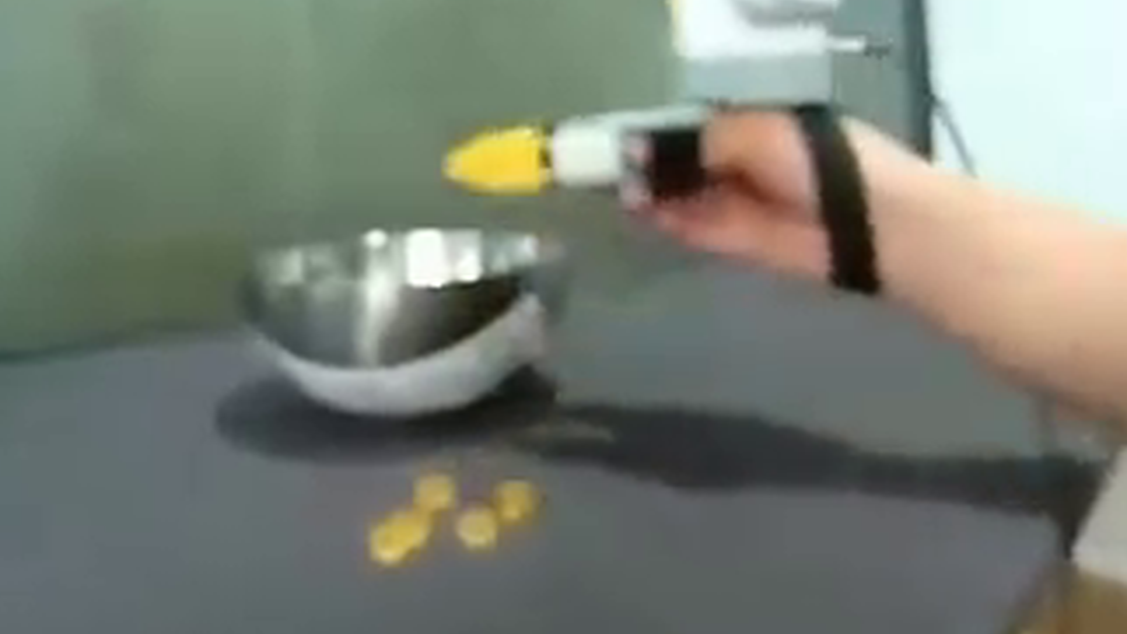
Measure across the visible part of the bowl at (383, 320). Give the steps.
Actual span ≈ 15.9 cm
Edges: (250, 322), (551, 322)
Apparent span = 551 - 250 = 301 px
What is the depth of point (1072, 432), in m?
0.318
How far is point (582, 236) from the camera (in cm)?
97.3
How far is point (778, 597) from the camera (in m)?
0.226
